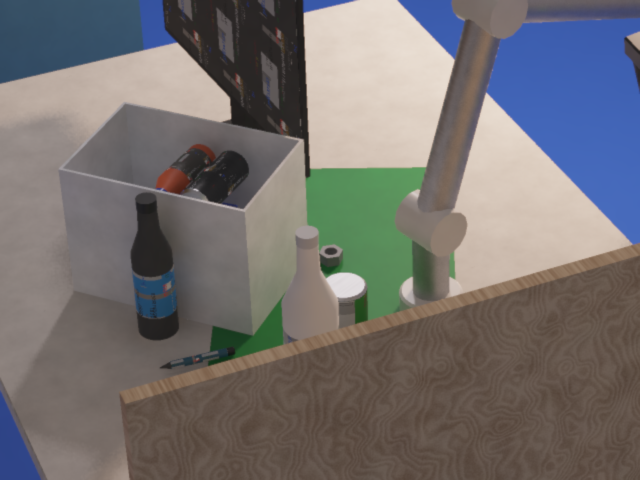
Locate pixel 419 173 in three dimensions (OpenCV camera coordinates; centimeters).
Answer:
(16.2, -10.8, 322.3)

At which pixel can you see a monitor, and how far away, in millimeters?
(250, 59), 3069 millimeters

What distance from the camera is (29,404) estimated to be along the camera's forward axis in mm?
2779

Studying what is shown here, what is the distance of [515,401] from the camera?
7.086 ft

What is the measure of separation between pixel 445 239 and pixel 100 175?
21.49 inches

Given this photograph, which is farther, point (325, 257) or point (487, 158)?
point (487, 158)

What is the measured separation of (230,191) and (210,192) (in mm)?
55

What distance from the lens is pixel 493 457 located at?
7.198 feet

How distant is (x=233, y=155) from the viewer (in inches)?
115.32

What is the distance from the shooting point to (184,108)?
134.35 inches

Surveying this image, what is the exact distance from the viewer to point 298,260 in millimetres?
2591

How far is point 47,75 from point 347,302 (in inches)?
39.40

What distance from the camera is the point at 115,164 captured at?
118.93 inches

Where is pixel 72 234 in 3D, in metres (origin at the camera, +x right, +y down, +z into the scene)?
(-0.366, -0.008, 2.927)

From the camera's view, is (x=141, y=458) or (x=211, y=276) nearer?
(x=141, y=458)

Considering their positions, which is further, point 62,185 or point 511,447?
point 62,185

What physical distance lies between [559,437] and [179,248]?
816mm

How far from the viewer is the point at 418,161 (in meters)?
3.253
